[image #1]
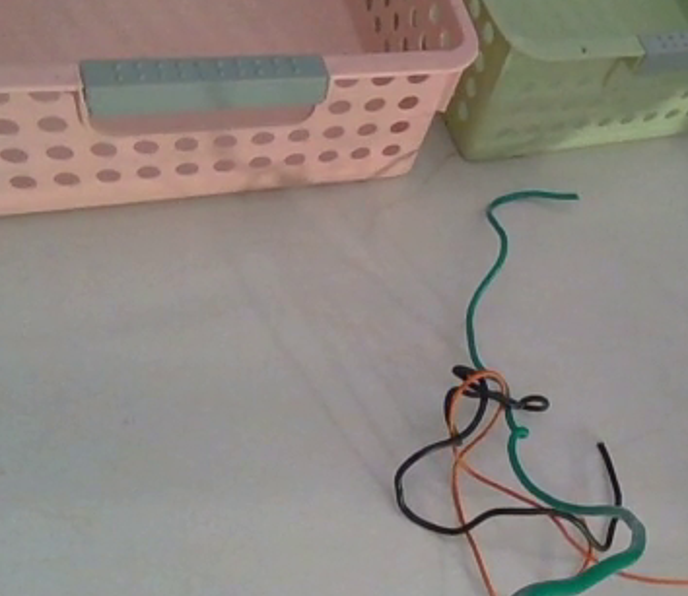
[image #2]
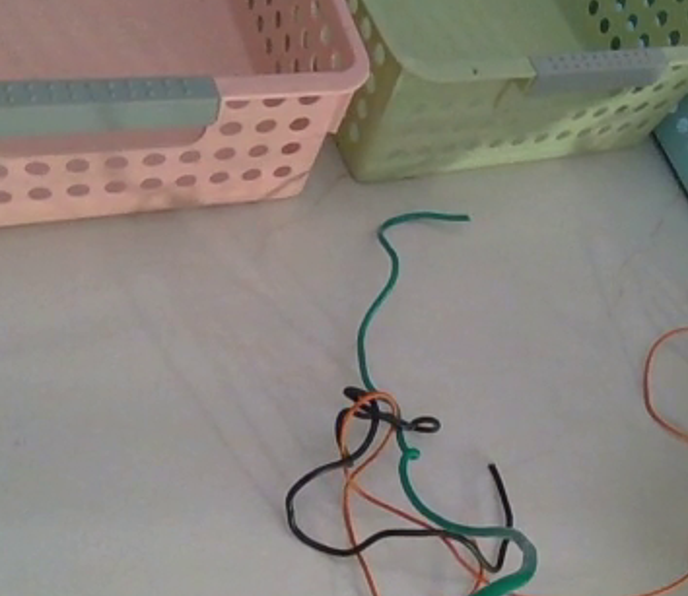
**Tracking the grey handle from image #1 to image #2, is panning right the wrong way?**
Yes.

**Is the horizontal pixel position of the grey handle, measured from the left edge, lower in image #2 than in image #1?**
Yes.

